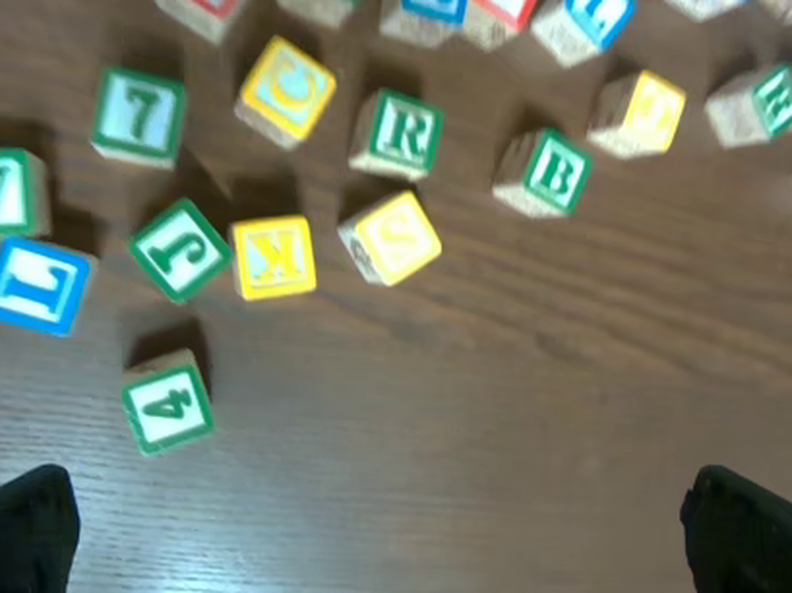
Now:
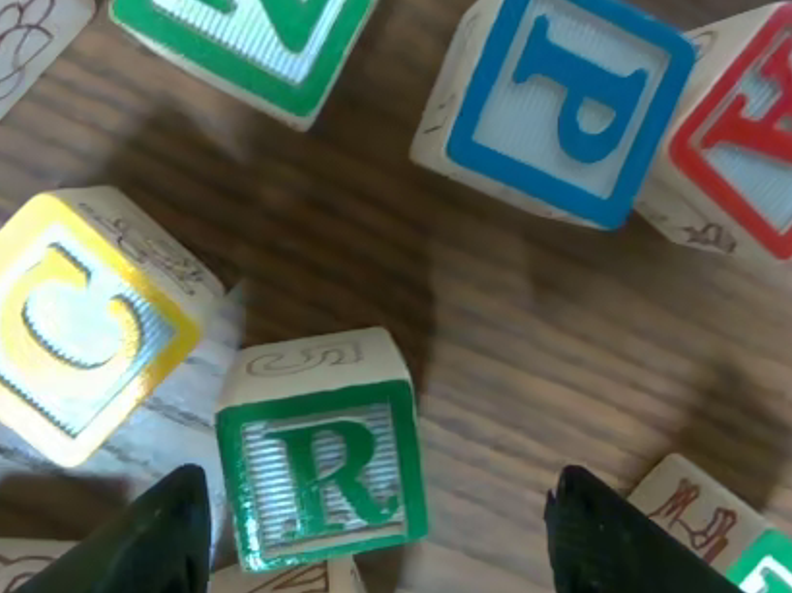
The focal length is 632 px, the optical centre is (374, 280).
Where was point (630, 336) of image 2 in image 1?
[482, 90]
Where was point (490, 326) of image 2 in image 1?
[426, 94]
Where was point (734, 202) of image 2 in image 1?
[497, 9]
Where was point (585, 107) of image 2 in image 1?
out of view
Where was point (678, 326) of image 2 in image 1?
[499, 83]
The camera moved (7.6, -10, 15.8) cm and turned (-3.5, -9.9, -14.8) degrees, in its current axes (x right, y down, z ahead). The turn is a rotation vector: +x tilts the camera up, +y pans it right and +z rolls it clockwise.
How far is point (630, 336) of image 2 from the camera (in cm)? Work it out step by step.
Match in image 1: (482, 90)
Lens distortion: small
With the camera's turn undone = (482, 90) rotated by (3.5, 9.9, 14.8) degrees = (656, 87)
Disparity in y = 87 - 336 = -249 px
Pixels from centre = 87 - 280 = -193 px
Depth = (focal length × move down - pixels from centre × move ahead) / disparity = (632 × (-10) - (-193) × 15.8) / (-249) = (-6320 - (-3049.4)) / (-249) = -3270.6 / (-249) = 13.1 cm
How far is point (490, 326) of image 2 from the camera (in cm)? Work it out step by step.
Match in image 1: (426, 94)
Lens distortion: small
With the camera's turn undone = (426, 94) rotated by (3.5, 9.9, 14.8) degrees = (594, 79)
Disparity in y = 79 - 326 = -247 px
Pixels from centre = 79 - 280 = -201 px
Depth = (focal length × move down - pixels from centre × move ahead) / disparity = (632 × (-10) - (-201) × 15.8) / (-247) = (-6320 - (-3175.8)) / (-247) = -3144.2 / (-247) = 12.7 cm
